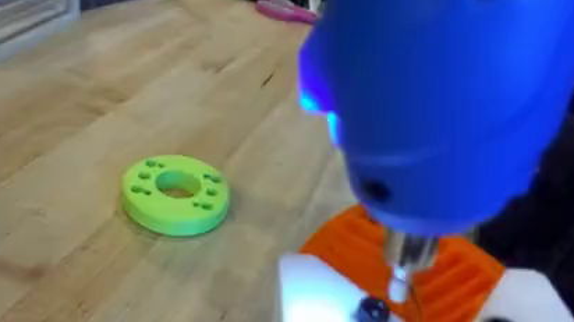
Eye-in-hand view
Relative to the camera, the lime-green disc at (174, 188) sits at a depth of 44 centimeters.
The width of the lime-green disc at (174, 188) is 9 centimeters.
